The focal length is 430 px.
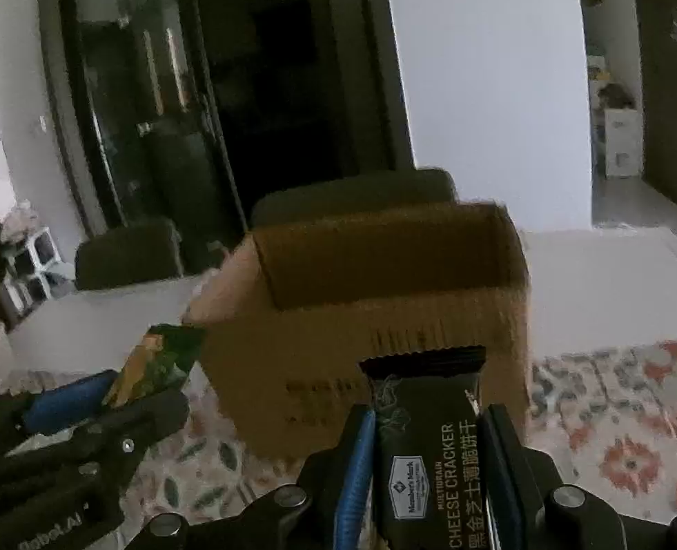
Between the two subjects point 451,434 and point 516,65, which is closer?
point 451,434

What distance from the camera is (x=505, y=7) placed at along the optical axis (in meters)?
1.04

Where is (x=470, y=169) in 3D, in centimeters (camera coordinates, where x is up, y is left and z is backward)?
(35.0, -41.8, -131.1)

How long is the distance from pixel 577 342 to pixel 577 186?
1105mm

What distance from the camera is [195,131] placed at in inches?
62.76

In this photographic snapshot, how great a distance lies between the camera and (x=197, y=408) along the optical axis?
43.2 cm

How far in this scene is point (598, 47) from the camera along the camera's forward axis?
301.6cm

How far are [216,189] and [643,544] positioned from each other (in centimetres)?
178.2

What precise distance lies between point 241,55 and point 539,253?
1392 mm

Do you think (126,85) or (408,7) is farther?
(126,85)

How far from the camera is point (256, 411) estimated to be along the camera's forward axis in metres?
0.31

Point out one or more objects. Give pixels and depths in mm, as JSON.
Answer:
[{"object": "black cheese cracker bar", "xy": [436, 489], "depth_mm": 88}]

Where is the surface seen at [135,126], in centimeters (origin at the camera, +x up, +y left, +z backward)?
(64.5, 91.8, -164.5)

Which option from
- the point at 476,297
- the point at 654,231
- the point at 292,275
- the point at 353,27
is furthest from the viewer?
the point at 353,27

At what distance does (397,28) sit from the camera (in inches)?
45.33

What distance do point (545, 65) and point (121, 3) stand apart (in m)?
1.70

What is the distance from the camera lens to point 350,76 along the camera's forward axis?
1.42 metres

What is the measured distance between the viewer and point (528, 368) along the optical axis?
0.787ft
